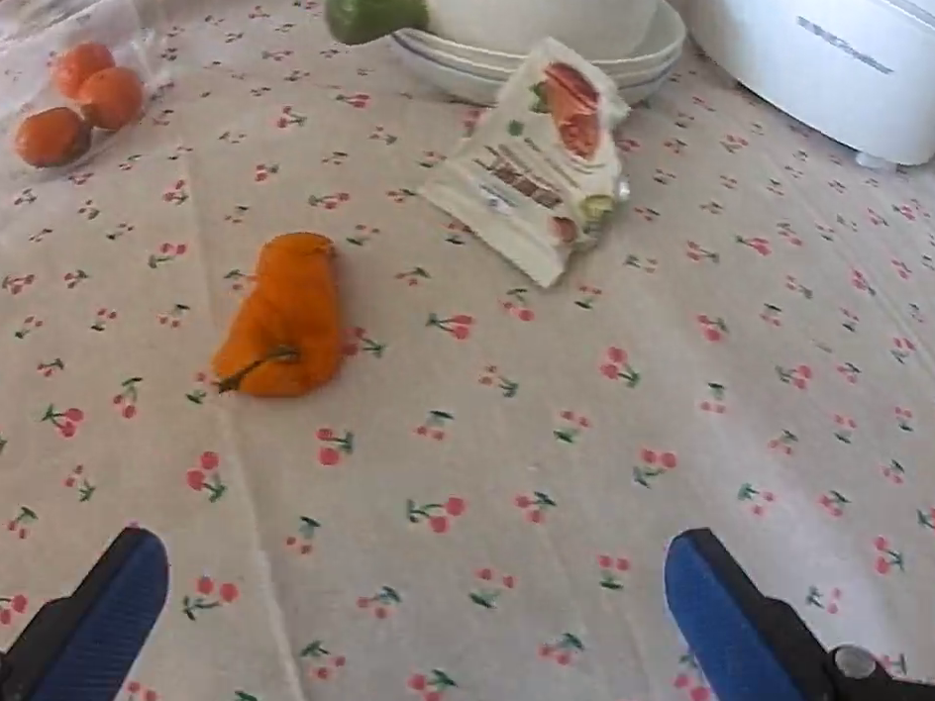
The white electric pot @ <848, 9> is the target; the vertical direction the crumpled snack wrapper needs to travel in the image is up.
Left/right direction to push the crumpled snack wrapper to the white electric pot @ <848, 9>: right.
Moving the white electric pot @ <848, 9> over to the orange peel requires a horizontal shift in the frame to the left.
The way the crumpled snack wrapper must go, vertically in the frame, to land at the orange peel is down.
